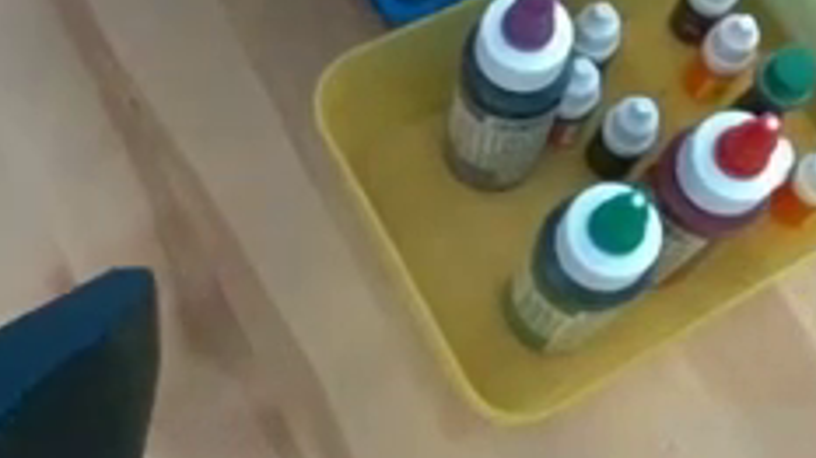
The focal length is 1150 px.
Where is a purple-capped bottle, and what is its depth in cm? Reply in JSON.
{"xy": [523, 33], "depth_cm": 32.4}
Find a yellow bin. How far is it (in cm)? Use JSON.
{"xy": [453, 232], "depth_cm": 41.0}
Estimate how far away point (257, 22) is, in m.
0.436
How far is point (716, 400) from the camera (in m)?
0.396
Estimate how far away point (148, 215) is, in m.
0.405
